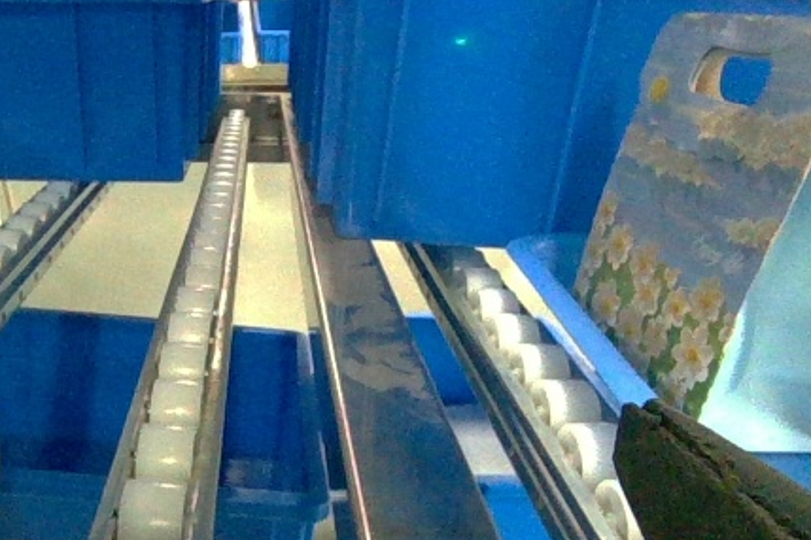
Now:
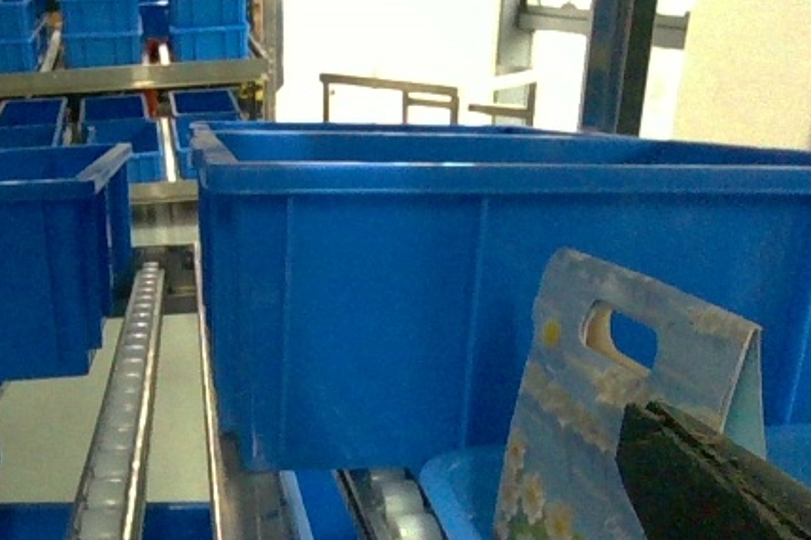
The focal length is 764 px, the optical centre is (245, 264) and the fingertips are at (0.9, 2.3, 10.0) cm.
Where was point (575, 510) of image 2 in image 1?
[663, 244]
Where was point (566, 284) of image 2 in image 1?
[680, 42]
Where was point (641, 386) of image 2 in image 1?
[747, 113]
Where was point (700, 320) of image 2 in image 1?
out of view
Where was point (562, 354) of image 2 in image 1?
[668, 105]
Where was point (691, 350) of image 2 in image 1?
[806, 62]
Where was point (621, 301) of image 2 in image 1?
[737, 43]
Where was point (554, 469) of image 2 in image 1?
[646, 214]
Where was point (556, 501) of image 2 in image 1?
[644, 242]
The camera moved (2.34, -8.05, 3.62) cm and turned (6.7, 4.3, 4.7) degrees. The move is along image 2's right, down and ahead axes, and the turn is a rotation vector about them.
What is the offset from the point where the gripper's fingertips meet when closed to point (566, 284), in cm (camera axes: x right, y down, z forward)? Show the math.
Same point in image 1: (680, 42)
Lens distortion: small
Corrected for the turn = (680, 42) rotated by (-6.7, -4.3, -4.7) degrees = (582, 112)
Disparity in y = 112 − 284 = -172 px
Pixels from centre = 112 − 264 = -152 px
Depth = (focal length × move down − pixels from centre × move ahead) ÷ disparity = (764 × (-8.05) − (-152) × 3.62) ÷ (-172) = (-6150.2 − (-550.24)) ÷ (-172) = -5599.96 ÷ (-172) = 32.6 cm
Right of the camera = (x − centre x) × depth ÷ focal length = (566 − 245) × 32.6 ÷ 764 = 13.7 cm
Down from the camera = (y − centre y) × depth ÷ focal length = (284 − 264) × 32.6 ÷ 764 = 0.9 cm
From the fingertips = (right, down, depth) − fingertips = (13.7, 0.9, 32.6) − (0.9, 2.3, 10.0) = (12.8, -1.4, 22.6) cm
Would the fingertips close on that exact spot? no
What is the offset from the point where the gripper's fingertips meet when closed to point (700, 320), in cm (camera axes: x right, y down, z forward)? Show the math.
Same point in image 1: out of view, so can't triangulate
Depth by eye ≈ 23.8 cm
Right of the camera = (x − centre x) × depth ÷ focal length = (700 − 245) × 23.8 ÷ 764 = 14.2 cm
Down from the camera = (y − centre y) × depth ÷ focal length = (320 − 264) × 23.8 ÷ 764 = 1.7 cm
From the fingertips = (right, down, depth) − fingertips = (14.2, 1.7, 23.8) − (0.9, 2.3, 10.0) = (13.3, -0.6, 13.8) cm
Would the fingertips close on that exact spot? no
